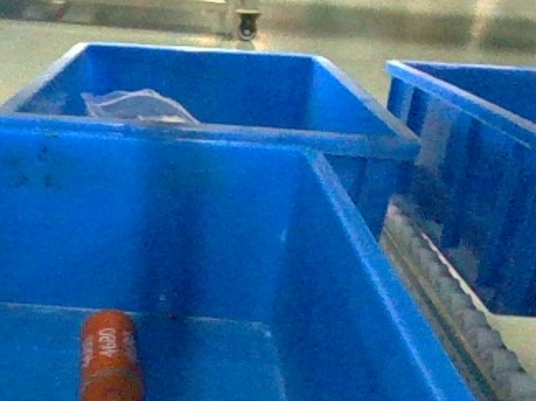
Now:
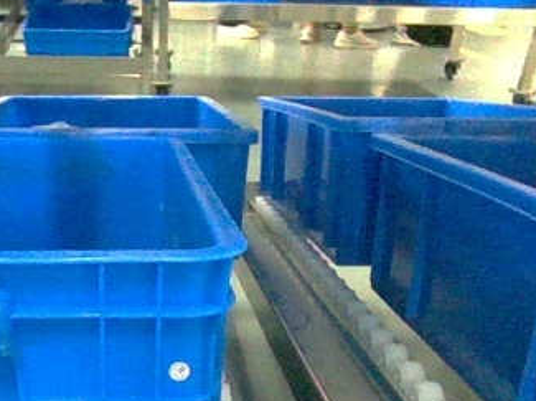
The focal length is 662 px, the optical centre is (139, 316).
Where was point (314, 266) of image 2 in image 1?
[459, 309]
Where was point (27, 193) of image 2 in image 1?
[110, 206]
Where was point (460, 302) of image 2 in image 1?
out of view
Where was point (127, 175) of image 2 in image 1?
[242, 192]
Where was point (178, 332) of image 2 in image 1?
out of view
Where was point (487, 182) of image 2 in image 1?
out of view
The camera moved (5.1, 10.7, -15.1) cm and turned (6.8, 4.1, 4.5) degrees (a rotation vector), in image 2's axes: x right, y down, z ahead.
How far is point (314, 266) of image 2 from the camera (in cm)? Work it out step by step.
In image 1: (459, 309)
Lens distortion: small
Corrected for the turn = (459, 309) rotated by (-6.8, -4.1, -4.5) degrees = (405, 364)
Parallax in y = 364 - 266 = 98 px
Pixels from centre = 364 - 316 = 48 px
Depth = (focal length * move down - pixels from centre * move ahead) / parallax = (662 * 10.7 - 48 * (-15.1)) / 98 = (7083.4 - (-724.8)) / 98 = 7808.2 / 98 = 79.7 cm
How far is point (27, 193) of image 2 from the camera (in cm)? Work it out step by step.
In image 1: (110, 206)
Lens distortion: small
Corrected for the turn = (110, 206) rotated by (-6.8, -4.1, -4.5) degrees = (58, 290)
Parallax in y = 290 - 193 = 97 px
Pixels from centre = 290 - 316 = -26 px
Depth = (focal length * move down - pixels from centre * move ahead) / parallax = (662 * 10.7 - (-26) * (-15.1)) / 97 = (7083.4 - 392.6) / 97 = 6690.8 / 97 = 69.0 cm
